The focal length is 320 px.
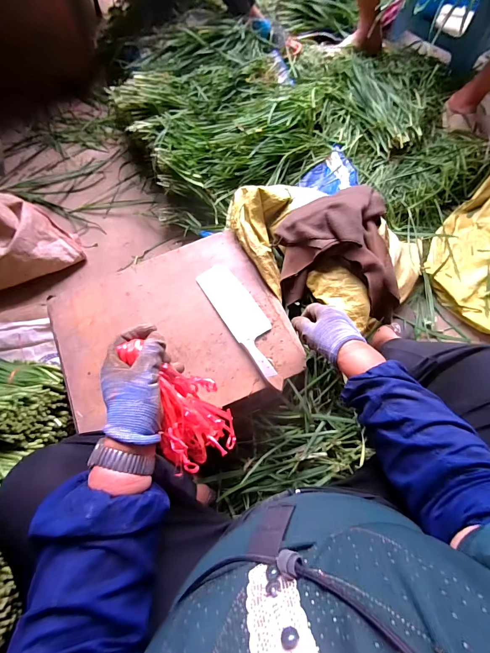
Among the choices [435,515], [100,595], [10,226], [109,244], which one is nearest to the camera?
[100,595]

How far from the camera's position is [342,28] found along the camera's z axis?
1.234 metres

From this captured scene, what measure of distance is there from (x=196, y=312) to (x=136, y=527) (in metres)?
0.408

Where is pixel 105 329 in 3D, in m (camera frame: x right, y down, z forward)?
(-0.290, 0.006, 0.673)

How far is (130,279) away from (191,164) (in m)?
0.440

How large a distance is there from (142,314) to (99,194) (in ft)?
2.072

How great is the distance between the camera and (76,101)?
3.958ft

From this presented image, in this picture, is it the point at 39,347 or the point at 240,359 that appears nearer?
the point at 240,359

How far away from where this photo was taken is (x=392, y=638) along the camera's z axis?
0.183 meters

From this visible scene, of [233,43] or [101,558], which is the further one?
[233,43]

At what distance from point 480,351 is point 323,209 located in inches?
14.67

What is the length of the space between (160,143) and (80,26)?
737mm

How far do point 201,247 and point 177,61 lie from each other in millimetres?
762

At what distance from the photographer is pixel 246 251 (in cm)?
68.3

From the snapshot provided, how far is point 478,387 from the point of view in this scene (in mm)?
421

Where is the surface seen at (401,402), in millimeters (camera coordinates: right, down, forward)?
(191, 93, 395)

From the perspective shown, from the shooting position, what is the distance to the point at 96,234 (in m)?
1.022

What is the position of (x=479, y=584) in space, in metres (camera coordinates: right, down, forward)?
(0.142, 0.157, 0.197)

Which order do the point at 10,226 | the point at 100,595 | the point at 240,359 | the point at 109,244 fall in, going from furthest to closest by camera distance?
the point at 109,244 → the point at 10,226 → the point at 240,359 → the point at 100,595

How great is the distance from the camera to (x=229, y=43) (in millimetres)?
1075

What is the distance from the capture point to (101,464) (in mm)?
339

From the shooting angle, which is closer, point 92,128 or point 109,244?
point 109,244

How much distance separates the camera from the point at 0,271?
0.881m
